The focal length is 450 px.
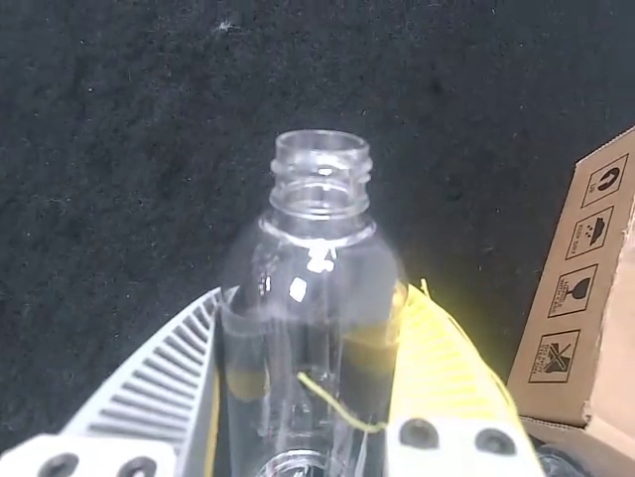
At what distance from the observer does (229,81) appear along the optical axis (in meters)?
0.230

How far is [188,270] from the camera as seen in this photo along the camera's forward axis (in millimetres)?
197

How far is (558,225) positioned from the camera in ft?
0.789

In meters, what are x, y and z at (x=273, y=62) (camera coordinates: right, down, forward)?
(-0.017, -0.090, 0.239)

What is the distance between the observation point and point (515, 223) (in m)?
0.235

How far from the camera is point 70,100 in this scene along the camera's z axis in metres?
0.212

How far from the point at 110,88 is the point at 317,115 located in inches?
3.97

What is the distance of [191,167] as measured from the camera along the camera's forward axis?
0.696ft

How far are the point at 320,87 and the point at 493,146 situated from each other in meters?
0.100

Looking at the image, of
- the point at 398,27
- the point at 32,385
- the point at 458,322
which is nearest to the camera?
the point at 32,385

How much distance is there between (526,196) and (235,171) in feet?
0.504

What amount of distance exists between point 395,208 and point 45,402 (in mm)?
171

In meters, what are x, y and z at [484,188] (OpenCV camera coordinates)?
(0.094, -0.023, 0.238)

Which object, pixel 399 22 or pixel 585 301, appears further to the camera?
pixel 399 22

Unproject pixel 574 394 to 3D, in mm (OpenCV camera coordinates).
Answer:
(104, 62, 175)

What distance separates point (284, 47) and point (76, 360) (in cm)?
18.1

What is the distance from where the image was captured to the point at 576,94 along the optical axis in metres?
0.271

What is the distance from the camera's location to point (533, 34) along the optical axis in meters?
0.280

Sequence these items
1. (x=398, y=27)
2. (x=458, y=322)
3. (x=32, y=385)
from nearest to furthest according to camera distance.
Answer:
(x=32, y=385), (x=458, y=322), (x=398, y=27)

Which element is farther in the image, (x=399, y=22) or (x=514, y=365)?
(x=399, y=22)

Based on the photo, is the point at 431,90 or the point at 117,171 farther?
the point at 431,90

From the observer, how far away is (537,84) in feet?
0.878

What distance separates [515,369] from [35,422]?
0.205 metres
